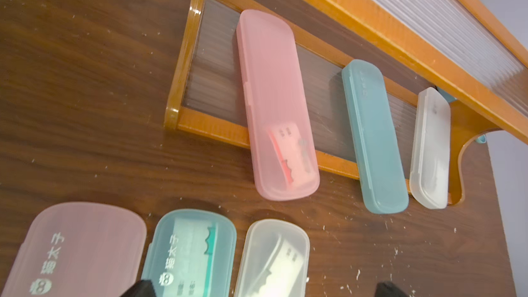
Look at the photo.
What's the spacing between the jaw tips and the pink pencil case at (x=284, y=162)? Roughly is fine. 15 centimetres
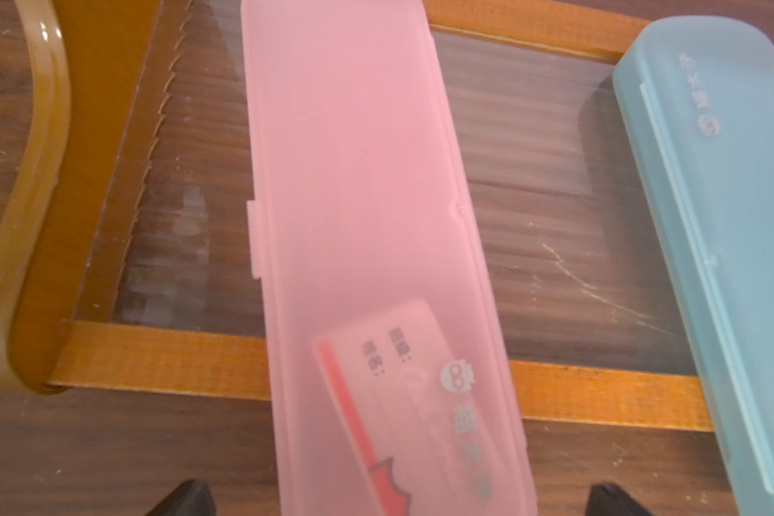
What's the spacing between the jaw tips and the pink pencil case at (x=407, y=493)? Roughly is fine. 1 centimetre
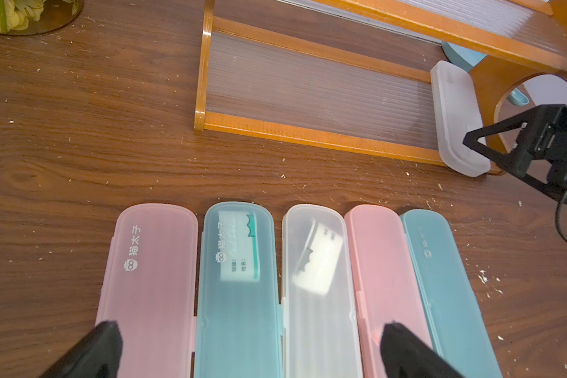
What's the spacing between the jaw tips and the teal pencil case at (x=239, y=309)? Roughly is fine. 15 centimetres
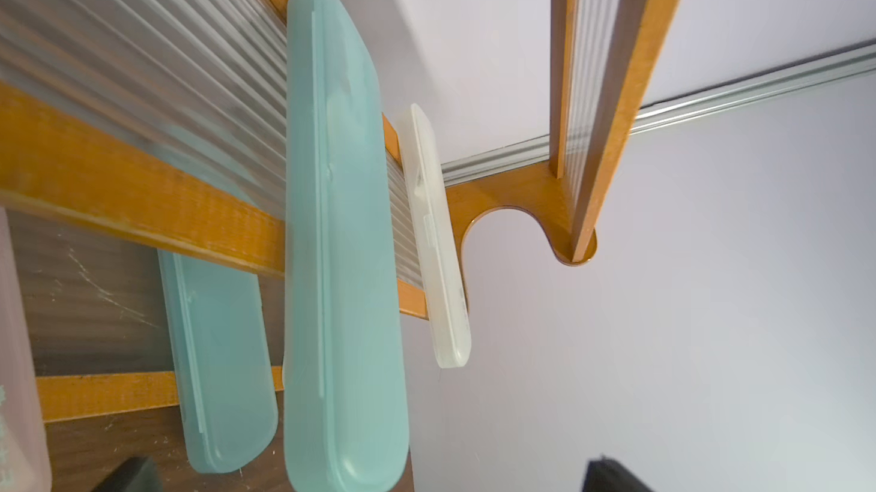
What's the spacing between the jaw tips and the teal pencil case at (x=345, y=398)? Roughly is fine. 4 centimetres
